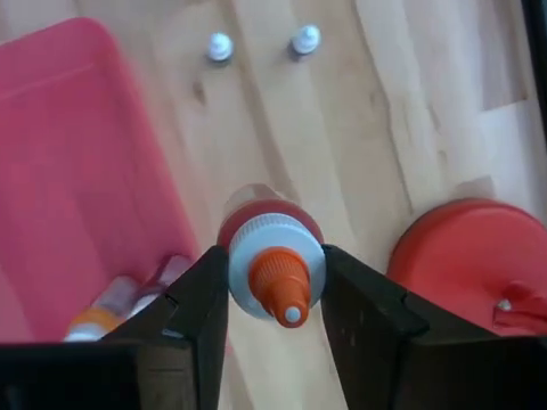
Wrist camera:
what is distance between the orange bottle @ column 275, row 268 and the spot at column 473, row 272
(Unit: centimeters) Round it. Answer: About 29cm apart.
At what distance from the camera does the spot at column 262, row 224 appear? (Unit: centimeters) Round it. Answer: Roughly 10cm from the viewpoint.
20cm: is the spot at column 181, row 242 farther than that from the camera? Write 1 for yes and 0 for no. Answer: 1
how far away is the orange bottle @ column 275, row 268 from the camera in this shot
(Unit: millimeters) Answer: Close to 94mm.
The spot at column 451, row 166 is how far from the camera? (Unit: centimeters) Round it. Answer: It's 33cm away.
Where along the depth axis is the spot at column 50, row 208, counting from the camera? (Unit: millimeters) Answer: Depth: 299mm.
